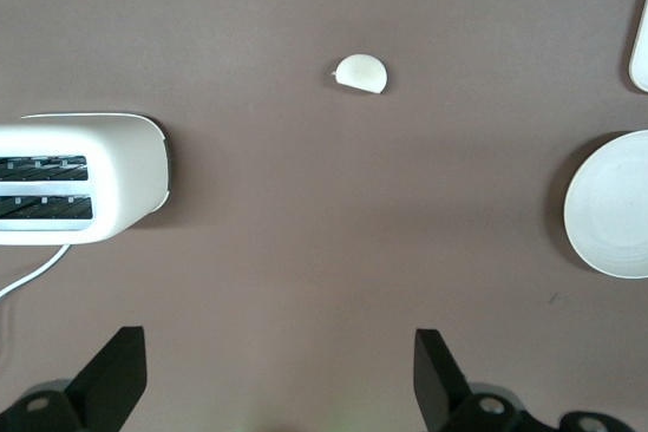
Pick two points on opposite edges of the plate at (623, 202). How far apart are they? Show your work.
Physical size ≈ 19.0 cm
Edges: (623, 136), (623, 276)
Size in pixels = 276 − 136 = 140 px
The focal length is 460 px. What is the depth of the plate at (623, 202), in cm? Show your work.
Depth = focal length × physical size / size in pixels = 460 × 19.0 / 140 = 62.4 cm
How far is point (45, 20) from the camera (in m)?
0.592
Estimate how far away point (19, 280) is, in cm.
66.9
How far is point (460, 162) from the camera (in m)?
0.608
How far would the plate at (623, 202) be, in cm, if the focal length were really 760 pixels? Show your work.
Depth = focal length × physical size / size in pixels = 760 × 19.0 / 140 = 103.1 cm
